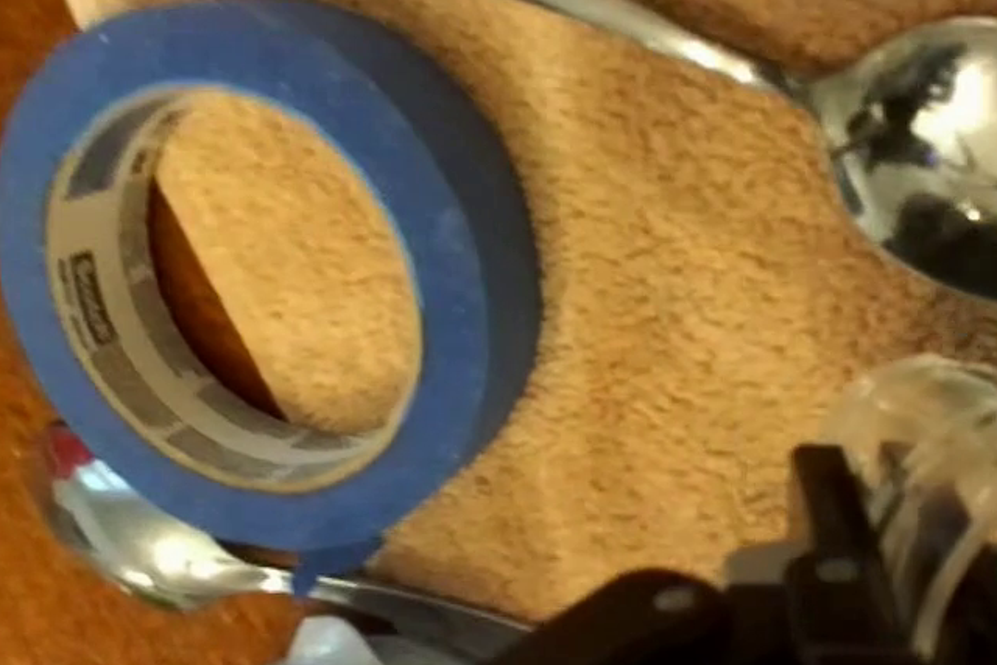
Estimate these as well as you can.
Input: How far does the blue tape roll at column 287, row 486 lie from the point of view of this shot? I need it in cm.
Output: 22.8 cm.
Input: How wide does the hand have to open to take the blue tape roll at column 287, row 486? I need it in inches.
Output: Roughly 4.1 in.
